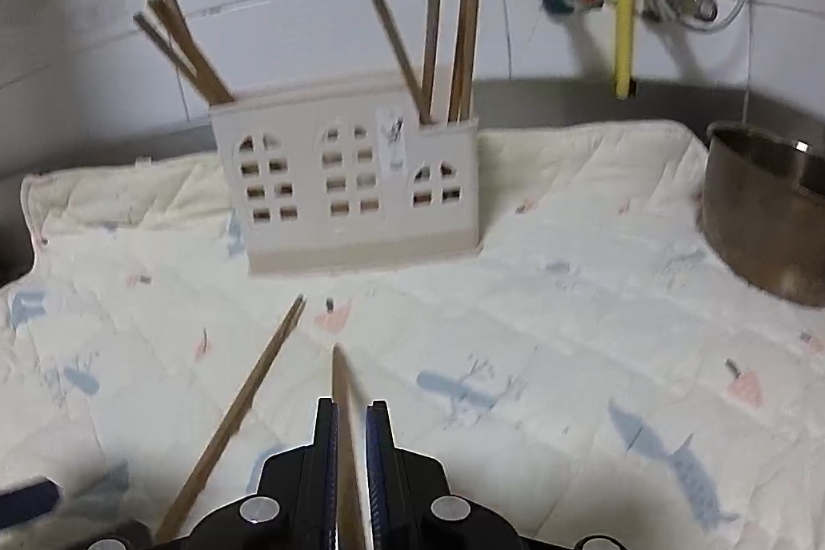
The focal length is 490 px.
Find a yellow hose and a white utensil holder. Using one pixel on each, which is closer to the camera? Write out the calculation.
Yellow hose: pixel (619, 38), depth: about 39.7 cm
White utensil holder: pixel (335, 174), depth: about 34.9 cm
Comparison: 34.9 < 39.7
Closer to the camera: white utensil holder
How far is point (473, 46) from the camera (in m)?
0.282
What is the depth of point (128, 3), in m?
0.401
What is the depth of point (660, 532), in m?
0.163
